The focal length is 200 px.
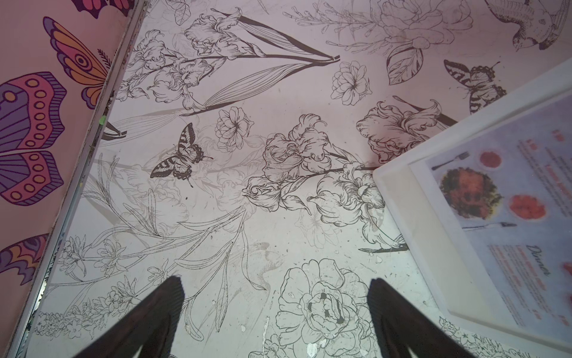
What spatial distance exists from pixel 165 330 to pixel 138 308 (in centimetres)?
1.7

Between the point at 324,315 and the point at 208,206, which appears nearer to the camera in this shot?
the point at 324,315

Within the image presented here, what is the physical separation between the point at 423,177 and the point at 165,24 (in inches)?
17.06

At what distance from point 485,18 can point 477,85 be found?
0.103m

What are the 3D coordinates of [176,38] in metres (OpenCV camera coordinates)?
(-0.164, -0.211, 0.331)

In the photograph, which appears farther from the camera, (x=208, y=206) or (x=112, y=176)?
(x=112, y=176)

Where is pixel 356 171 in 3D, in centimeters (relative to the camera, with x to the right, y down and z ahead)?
(10.4, -0.5, 25.8)

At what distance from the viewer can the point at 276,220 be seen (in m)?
0.256

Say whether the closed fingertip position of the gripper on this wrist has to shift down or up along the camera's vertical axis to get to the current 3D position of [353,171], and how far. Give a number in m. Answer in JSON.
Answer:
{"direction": "up", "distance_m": 0.056}

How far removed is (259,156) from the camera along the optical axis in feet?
0.903

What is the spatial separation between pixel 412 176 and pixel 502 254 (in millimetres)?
82

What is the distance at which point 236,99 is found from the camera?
0.975 feet

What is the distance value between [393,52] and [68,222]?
51.5 centimetres

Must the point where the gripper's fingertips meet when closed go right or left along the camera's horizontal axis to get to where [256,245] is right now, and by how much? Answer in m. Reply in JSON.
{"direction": "left", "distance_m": 0.025}

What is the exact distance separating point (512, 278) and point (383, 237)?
0.333 ft

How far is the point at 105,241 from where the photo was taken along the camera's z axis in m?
0.273

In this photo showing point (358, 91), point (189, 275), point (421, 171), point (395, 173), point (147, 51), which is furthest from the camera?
point (147, 51)

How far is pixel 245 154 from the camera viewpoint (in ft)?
0.912

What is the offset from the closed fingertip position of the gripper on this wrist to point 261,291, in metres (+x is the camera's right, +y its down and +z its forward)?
(-0.018, 0.079, 0.145)

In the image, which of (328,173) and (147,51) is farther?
(147,51)

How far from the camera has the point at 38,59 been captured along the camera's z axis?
0.287 metres

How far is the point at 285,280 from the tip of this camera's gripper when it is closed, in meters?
0.160

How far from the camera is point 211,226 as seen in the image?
26.2cm

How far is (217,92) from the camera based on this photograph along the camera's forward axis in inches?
11.93

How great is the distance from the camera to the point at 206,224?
0.264 m

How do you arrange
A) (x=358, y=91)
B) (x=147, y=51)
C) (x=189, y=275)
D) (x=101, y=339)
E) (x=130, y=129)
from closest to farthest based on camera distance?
(x=101, y=339), (x=189, y=275), (x=358, y=91), (x=130, y=129), (x=147, y=51)

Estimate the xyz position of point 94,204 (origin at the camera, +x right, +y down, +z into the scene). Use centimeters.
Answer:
(-25.8, 3.8, 28.6)
